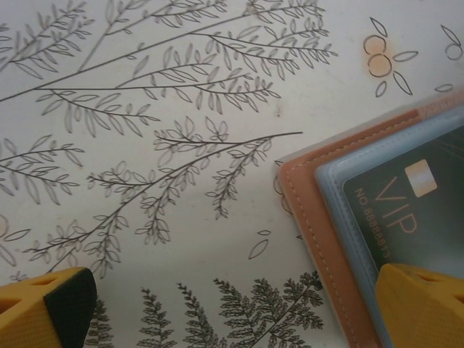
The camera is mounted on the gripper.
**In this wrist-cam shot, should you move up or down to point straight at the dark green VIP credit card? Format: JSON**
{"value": "up"}

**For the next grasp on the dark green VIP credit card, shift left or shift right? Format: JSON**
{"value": "right"}

